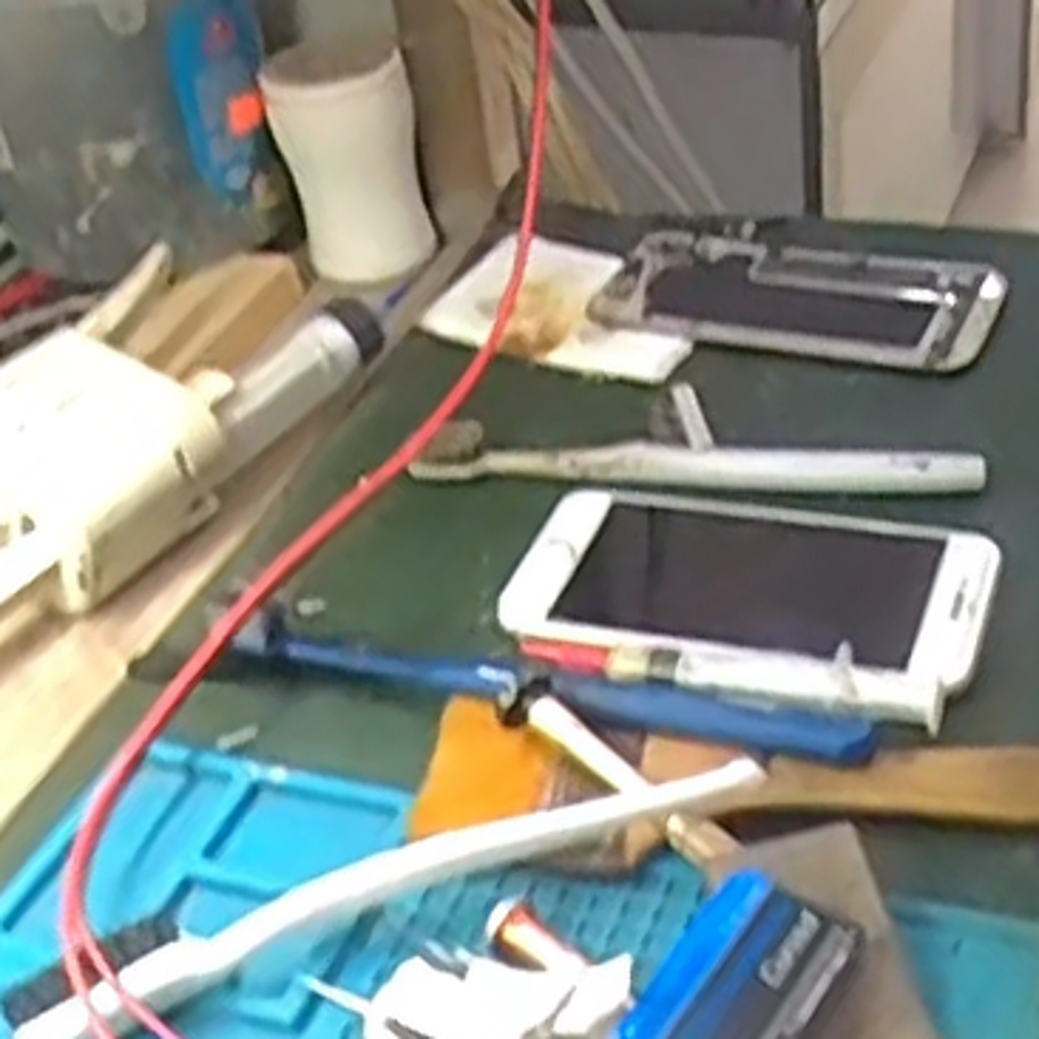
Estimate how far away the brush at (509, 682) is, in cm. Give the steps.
Edges: (240, 630), (872, 750)
Physical size parallel to the image plane ≈ 16.9 cm
Apparent size = √((872 − 240)² + (750 − 630)²) = 643 px
Focal length ≈ 1640 px
Depth = focal length × physical size ÷ apparent size = 1640 × 16.9 ÷ 643 = 43.1 cm
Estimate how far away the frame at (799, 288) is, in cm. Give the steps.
Edges: (621, 266), (996, 322)
Physical size parallel to the image plane ≈ 14.3 cm
Apparent size = √((996 − 621)² + (322 − 266)²) = 379 px
Depth = focal length × physical size ÷ apparent size = 1640 × 14.3 ÷ 379 = 61.9 cm
